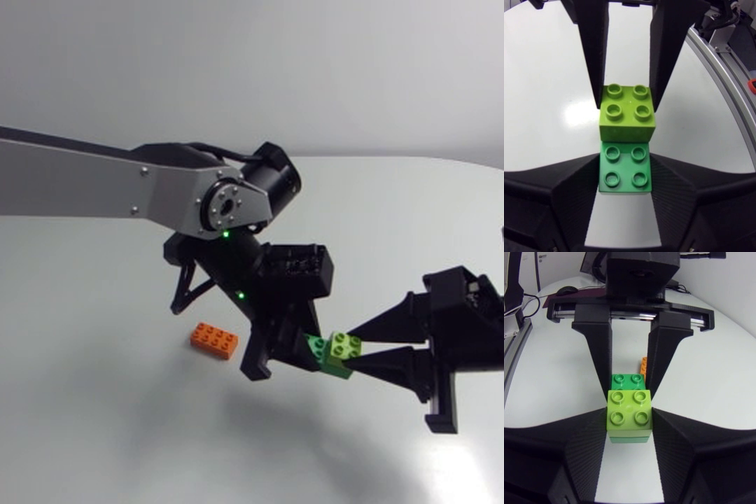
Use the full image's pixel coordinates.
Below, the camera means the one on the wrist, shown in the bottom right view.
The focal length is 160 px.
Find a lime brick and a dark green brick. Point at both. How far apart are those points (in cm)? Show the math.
Lime brick: pixel (629, 413), depth ≈ 11.5 cm
Dark green brick: pixel (627, 381), depth ≈ 14.4 cm
Offset across the image ≈ 2.2 cm
Depth offset = 14.4 − 11.5 = 2.9 cm
Total distance = √(offset across the image² + depth offset²) = √(2.2² + 2.9²) = 3.6 cm
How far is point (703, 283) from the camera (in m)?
0.78
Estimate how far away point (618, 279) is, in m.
0.10
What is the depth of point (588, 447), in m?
0.06
